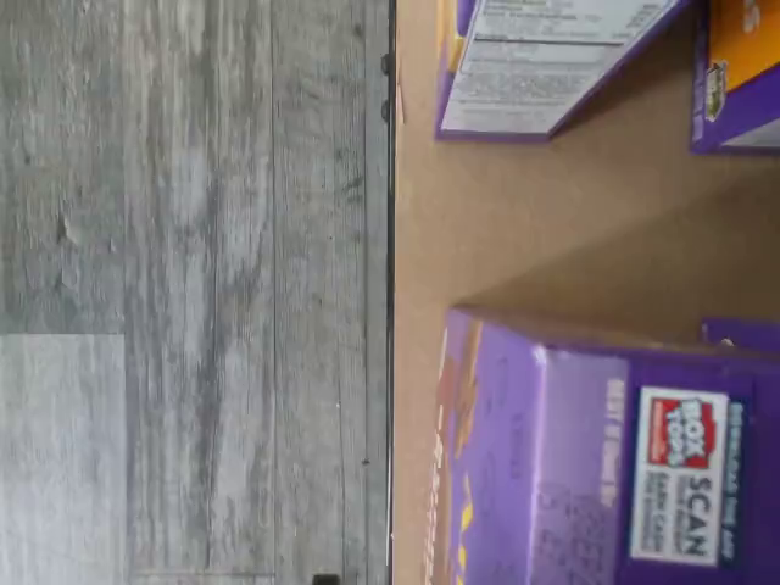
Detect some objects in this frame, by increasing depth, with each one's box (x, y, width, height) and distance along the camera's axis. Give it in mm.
- purple snack box: [424, 308, 356, 277]; 107 mm
- purple snack box: [436, 0, 254, 141]; 203 mm
- purple snack box: [701, 318, 79, 34]; 255 mm
- purple snack box: [692, 0, 88, 154]; 262 mm

